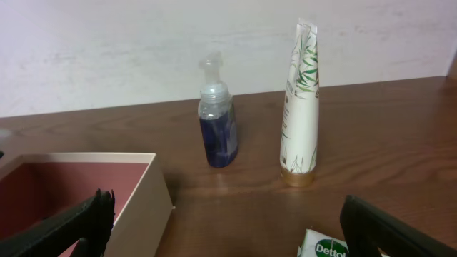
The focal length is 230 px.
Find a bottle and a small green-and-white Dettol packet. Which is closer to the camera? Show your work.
Bottle: at (216, 110), depth ≈ 32.6 cm
Small green-and-white Dettol packet: at (321, 245), depth ≈ 21.6 cm
Comparison: 21.6 < 32.6
Closer: small green-and-white Dettol packet
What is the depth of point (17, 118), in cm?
62.4
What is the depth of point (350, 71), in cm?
57.0
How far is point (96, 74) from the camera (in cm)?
56.7
